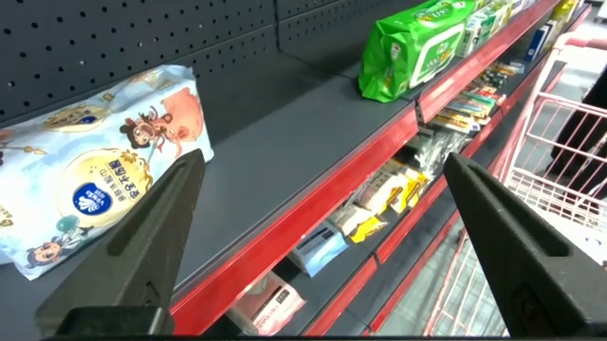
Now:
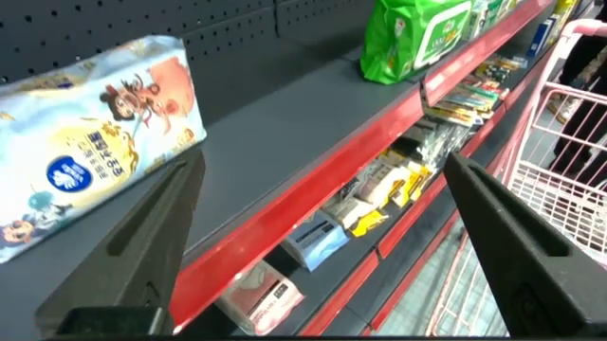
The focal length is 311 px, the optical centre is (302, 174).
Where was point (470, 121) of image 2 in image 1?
[467, 128]
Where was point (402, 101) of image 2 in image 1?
[398, 119]
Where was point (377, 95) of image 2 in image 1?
[374, 113]
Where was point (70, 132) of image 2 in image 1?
[93, 161]
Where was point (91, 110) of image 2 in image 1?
[112, 141]
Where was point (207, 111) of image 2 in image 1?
[214, 132]
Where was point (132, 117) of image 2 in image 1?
[147, 145]
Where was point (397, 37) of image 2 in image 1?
[393, 60]
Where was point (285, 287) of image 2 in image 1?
[286, 293]
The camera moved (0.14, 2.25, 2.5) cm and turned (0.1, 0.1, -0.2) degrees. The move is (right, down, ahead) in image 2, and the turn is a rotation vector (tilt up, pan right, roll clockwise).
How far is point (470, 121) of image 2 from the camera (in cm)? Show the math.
Match in image 1: (467, 128)
Lens distortion: small
Without the rotation = (467, 128) rotated by (-0.1, -0.1, 0.2) degrees = (466, 129)
Shift in y = 129 - 121 = 8 px, too small to triangulate
Depth: about 102.1 cm
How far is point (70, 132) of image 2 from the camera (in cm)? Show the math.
Match in image 1: (93, 161)
Lens distortion: small
Without the rotation = (93, 161) rotated by (-0.1, -0.1, 0.2) degrees = (92, 161)
Shift in y = 161 - 132 = 29 px
Pixels from centre = 161 - 174 = -13 px
Depth = (focal length * move down - pixels from centre * move ahead) / shift = (311 * 2.25 - (-13) * 2.5) / 29 = (699.75 - (-32.5)) / 29 = 732.25 / 29 = 25.2 cm
